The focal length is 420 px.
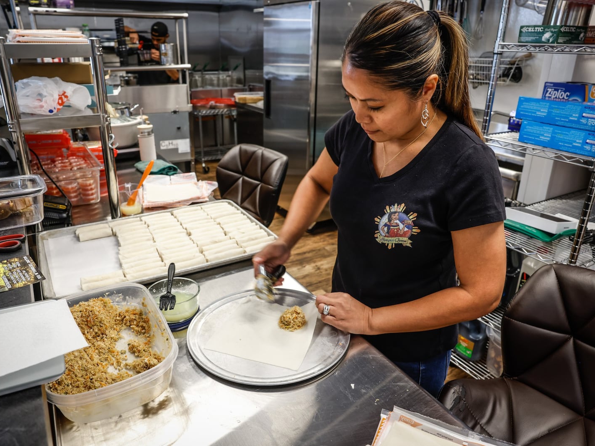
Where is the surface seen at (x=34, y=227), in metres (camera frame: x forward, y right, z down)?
(1.47, -0.93, 0.02)

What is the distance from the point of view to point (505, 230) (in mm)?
2113

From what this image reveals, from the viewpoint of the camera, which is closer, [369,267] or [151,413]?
[151,413]

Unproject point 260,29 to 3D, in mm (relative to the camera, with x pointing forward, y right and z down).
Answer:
(5562, -497, -2577)

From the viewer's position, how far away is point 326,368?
0.88 m

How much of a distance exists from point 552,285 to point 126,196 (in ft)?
5.46

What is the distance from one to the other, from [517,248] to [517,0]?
1.99 m

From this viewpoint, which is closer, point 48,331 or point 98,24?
point 48,331

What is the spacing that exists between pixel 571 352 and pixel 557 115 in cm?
102

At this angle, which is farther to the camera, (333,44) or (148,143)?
(333,44)

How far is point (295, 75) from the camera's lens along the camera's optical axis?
370cm

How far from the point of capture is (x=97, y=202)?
75.5 inches

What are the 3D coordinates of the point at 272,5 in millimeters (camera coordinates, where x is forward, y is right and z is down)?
(3791, -229, -1971)

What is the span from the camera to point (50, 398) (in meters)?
0.70

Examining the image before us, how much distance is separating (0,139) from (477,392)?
220 centimetres

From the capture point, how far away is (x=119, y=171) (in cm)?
232

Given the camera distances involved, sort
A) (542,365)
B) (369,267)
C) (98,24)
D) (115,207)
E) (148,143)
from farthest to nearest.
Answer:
1. (98,24)
2. (148,143)
3. (115,207)
4. (542,365)
5. (369,267)

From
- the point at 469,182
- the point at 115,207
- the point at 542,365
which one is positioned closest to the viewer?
the point at 469,182

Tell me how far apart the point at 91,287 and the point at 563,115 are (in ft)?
6.29

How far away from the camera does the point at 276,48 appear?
3887 millimetres

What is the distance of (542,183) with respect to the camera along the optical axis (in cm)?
236

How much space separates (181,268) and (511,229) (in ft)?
5.33

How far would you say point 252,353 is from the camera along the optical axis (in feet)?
3.04
